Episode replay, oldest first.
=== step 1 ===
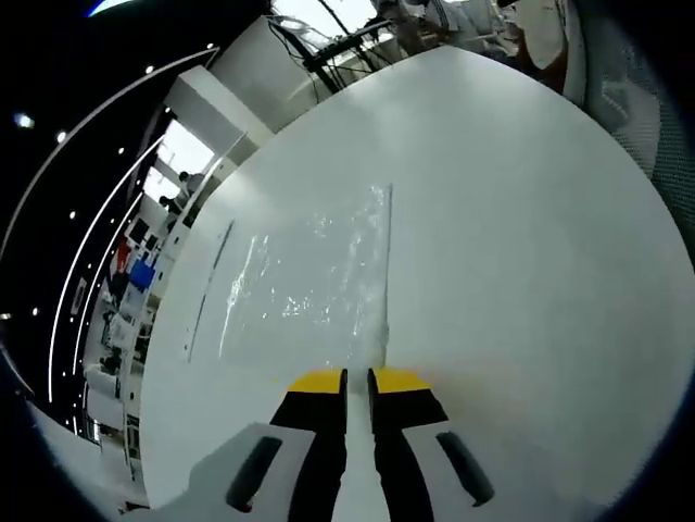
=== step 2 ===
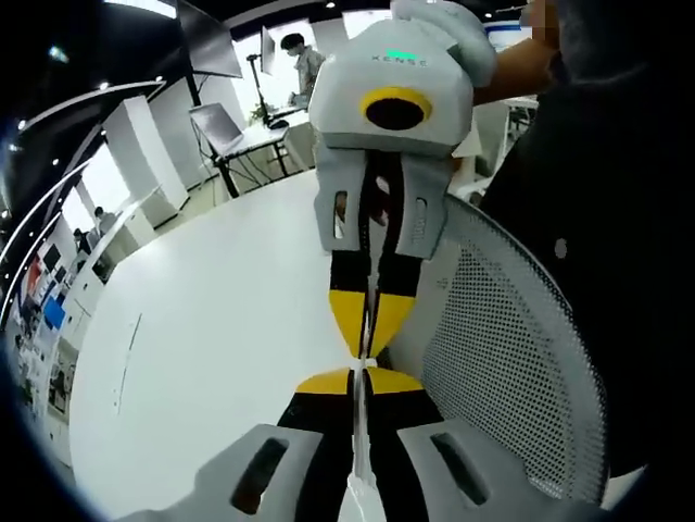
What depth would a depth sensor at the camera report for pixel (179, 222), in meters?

2.827

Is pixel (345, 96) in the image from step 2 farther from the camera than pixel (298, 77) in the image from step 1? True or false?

False.

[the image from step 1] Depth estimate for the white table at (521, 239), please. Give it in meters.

0.112

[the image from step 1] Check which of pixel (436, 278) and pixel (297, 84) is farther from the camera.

pixel (297, 84)

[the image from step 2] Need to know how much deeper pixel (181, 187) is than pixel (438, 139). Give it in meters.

3.277

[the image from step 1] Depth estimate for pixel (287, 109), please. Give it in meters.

3.678

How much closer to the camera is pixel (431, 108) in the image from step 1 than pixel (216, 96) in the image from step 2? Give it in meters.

2.536

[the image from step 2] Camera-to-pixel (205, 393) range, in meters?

0.254

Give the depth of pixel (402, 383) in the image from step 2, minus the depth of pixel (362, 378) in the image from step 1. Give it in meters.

-0.042

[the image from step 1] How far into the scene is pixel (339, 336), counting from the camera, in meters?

0.155

